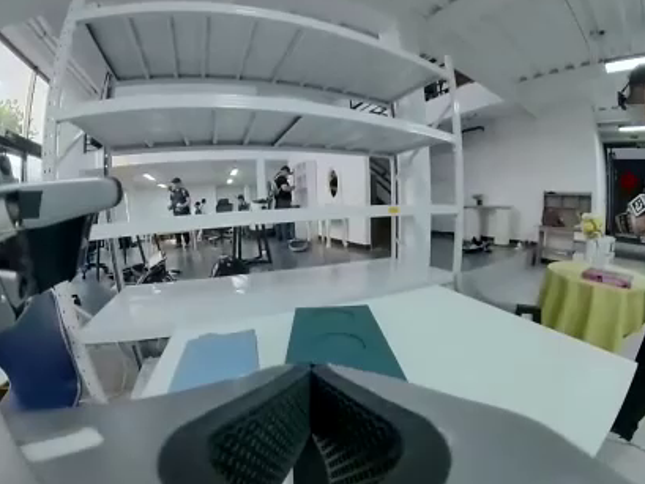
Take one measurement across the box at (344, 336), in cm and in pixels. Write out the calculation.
Real span ≈ 15.7 cm
Edges: (291, 329), (387, 342)
Span in pixels = √((387 - 291)² + (342 - 329)²) = 97 px
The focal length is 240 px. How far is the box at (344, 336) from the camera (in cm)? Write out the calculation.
Distance = focal length × real span / span in pixels = 240 × 15.7 / 97 = 38.8 cm
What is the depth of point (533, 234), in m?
3.315
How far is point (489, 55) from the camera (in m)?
1.958
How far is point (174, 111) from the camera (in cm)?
71.1
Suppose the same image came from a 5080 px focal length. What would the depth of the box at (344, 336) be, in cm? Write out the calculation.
Distance = focal length × real span / span in pixels = 5080 × 15.7 / 97 = 822.2 cm
